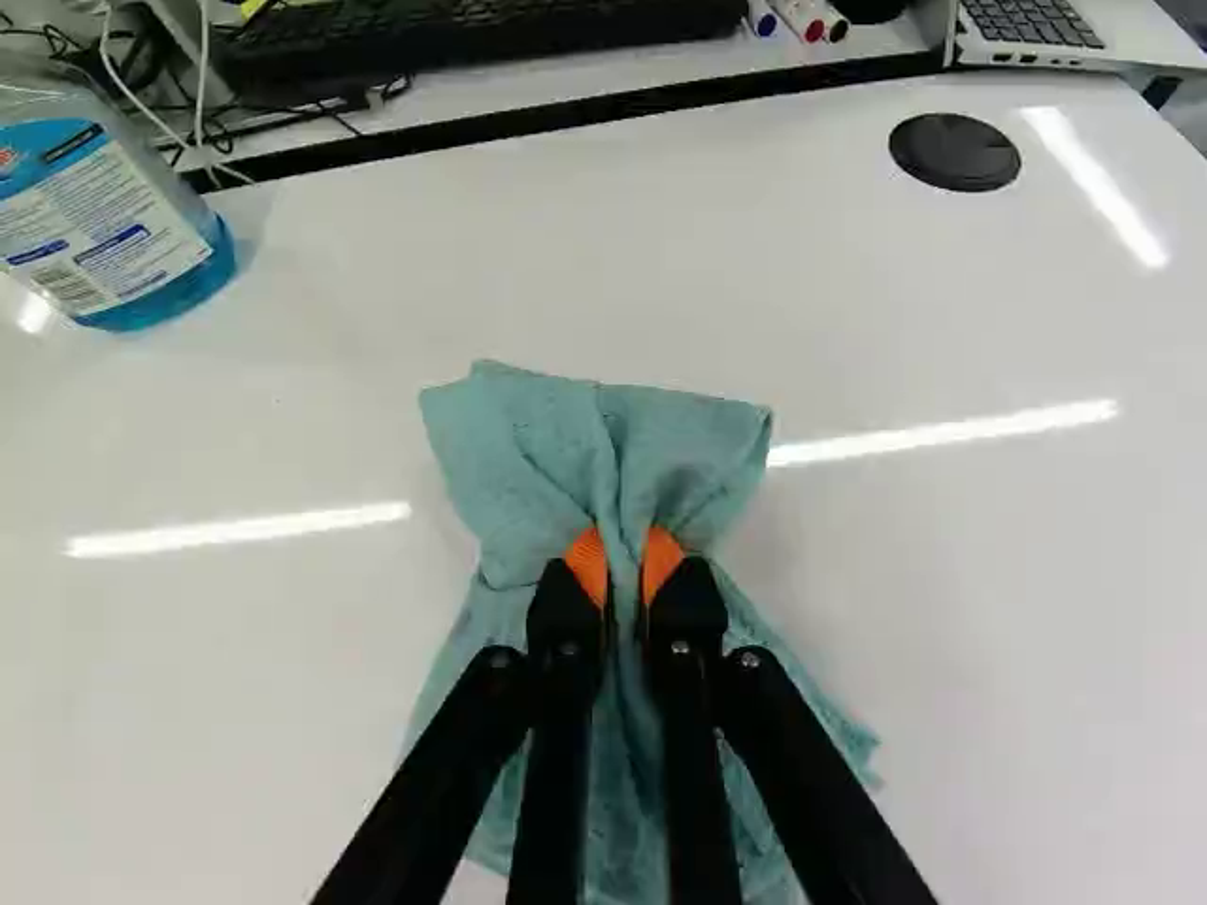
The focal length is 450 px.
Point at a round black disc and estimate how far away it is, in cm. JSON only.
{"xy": [953, 151], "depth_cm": 31.4}
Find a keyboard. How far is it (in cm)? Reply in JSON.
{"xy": [342, 42], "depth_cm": 35.7}
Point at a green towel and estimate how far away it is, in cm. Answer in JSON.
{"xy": [547, 457], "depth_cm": 17.0}
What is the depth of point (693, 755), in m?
0.10
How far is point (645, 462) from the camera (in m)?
0.16
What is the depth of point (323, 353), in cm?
27.3
